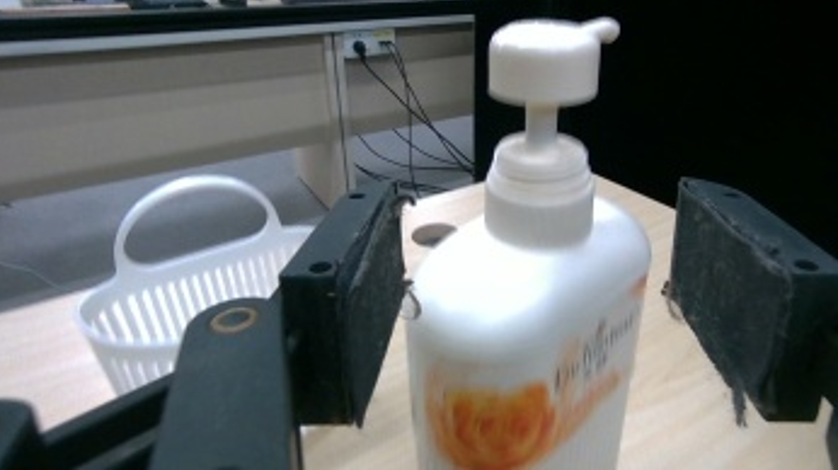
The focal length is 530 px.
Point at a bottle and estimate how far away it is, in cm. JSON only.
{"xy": [529, 284], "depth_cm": 16.0}
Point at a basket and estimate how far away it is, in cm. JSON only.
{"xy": [136, 311], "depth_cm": 31.0}
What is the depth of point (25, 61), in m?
1.23
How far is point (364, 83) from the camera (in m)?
1.73
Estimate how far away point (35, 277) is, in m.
1.55
